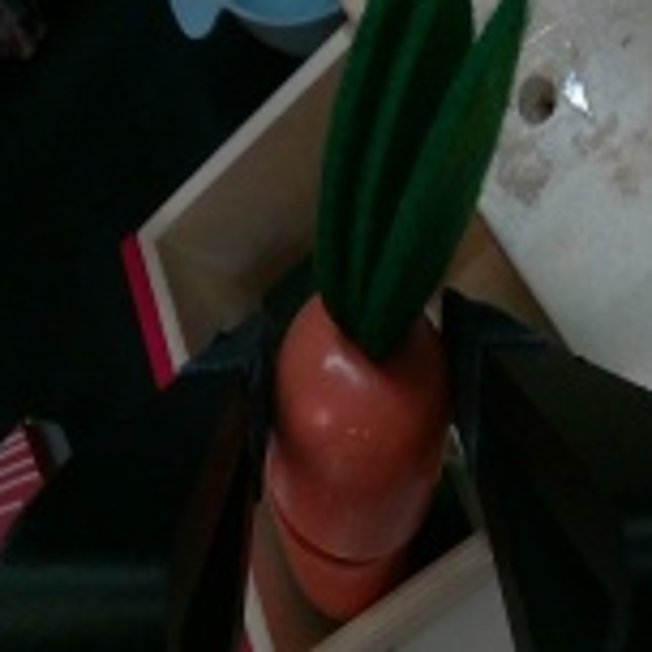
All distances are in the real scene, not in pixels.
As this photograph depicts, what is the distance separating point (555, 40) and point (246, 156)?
92mm

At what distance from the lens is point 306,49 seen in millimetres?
265

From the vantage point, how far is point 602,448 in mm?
86

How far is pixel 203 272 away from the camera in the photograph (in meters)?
0.225

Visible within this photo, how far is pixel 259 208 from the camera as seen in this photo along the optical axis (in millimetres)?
219

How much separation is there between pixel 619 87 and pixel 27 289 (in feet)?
1.019

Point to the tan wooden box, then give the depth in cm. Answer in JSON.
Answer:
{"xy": [242, 199], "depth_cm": 21.3}

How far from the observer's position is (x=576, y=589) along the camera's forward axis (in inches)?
4.35

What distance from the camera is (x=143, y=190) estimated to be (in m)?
0.336

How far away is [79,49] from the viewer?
0.369 m

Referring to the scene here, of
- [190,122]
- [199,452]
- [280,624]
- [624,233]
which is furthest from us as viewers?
[190,122]

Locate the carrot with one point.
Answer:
[366, 443]

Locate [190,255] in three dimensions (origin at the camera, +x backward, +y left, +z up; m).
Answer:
(-0.220, 0.044, 0.018)

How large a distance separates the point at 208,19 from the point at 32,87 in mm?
164

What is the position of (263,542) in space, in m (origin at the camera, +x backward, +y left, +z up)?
(-0.193, 0.017, -0.045)

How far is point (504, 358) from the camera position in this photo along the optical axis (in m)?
0.110

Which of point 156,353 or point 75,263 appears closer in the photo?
point 156,353

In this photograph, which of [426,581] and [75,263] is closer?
[426,581]
